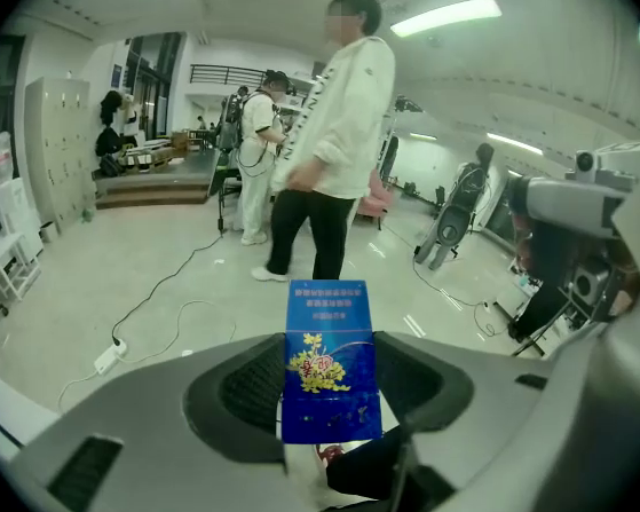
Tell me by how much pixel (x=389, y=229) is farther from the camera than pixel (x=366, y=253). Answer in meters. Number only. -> 0.9
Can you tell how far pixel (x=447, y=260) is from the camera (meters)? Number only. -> 2.4
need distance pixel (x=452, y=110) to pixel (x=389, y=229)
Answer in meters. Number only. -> 3.4
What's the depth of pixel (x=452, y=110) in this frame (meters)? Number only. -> 2.6
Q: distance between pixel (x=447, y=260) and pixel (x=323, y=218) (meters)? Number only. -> 2.5
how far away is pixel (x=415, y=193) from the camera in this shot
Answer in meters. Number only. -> 5.9
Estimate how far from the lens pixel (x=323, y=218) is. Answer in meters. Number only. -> 0.9
